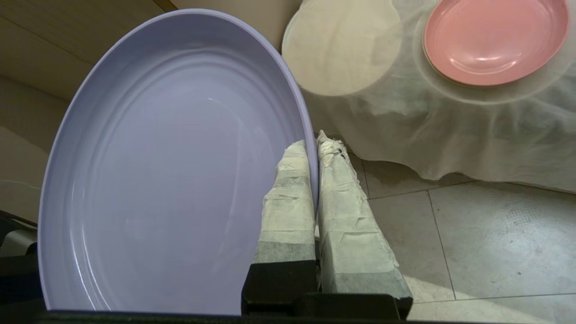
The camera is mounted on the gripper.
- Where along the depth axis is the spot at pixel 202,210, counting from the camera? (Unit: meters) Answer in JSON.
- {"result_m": 0.171}
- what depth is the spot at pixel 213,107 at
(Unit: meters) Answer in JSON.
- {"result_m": 0.177}
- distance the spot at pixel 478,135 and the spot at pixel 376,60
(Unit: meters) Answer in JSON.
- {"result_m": 0.238}
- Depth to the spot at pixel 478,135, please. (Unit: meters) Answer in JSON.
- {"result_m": 0.534}
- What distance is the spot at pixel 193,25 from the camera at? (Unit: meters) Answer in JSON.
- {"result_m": 0.165}
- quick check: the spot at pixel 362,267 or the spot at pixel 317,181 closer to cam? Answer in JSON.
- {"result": "spot at pixel 362,267"}
